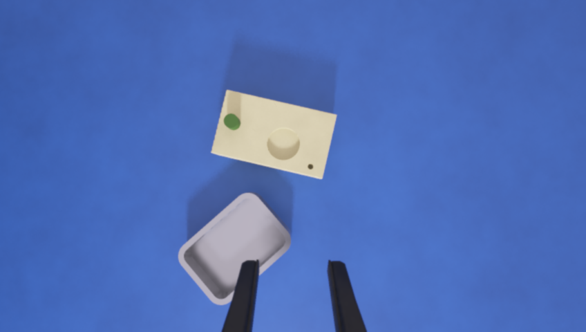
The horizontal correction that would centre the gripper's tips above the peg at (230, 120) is 100 mm.
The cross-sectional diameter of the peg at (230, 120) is 13 mm.
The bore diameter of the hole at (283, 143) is 29 mm.
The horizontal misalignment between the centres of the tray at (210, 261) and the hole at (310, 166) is 100 mm.
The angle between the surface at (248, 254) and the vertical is 90 deg.
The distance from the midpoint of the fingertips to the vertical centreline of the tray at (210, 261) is 61 mm.
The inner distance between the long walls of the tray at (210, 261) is 55 mm.
